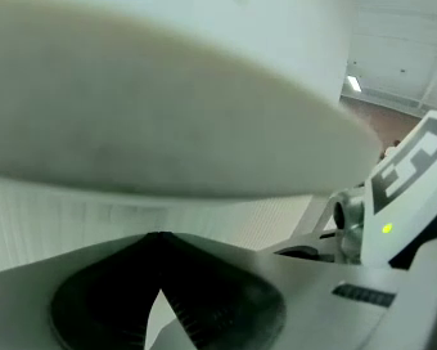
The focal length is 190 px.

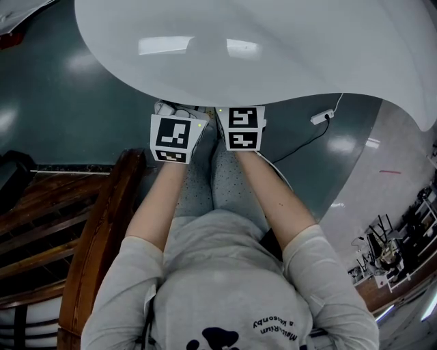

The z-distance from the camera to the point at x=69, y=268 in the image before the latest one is 0.046 m.
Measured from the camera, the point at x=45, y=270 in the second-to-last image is 0.041 m away.
